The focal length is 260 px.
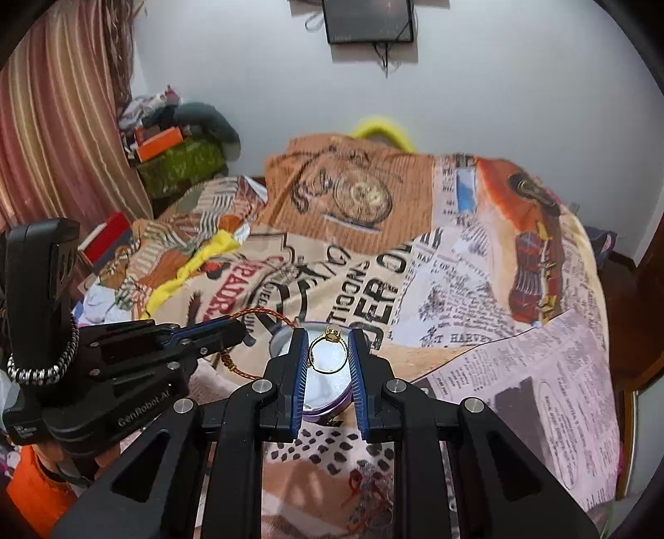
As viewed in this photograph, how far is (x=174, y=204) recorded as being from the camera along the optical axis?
0.988 m

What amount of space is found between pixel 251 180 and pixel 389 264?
28.86 inches

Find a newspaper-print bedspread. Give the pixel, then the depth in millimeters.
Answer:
(477, 290), 298 millimeters

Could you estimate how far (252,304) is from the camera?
0.312 metres

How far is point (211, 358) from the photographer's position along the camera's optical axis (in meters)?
0.270

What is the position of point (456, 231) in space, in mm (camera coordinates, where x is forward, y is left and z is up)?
(356, -205, 66)

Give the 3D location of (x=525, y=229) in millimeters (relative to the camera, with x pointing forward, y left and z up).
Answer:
(382, -396, 89)

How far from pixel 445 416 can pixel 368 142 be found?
687mm

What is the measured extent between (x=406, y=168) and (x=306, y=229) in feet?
1.055

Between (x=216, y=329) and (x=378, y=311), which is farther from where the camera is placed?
(x=378, y=311)

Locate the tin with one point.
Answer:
(327,398)

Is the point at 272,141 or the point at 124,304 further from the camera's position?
the point at 272,141

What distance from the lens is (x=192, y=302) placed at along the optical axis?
318 mm

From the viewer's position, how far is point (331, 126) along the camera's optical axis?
1205 mm

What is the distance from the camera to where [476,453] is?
0.045 meters

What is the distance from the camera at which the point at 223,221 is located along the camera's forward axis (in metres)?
0.838

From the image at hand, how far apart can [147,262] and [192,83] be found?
1.353m

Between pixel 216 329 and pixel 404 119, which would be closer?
pixel 216 329

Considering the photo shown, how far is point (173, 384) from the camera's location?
102 mm

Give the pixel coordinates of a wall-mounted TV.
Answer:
[369,20]
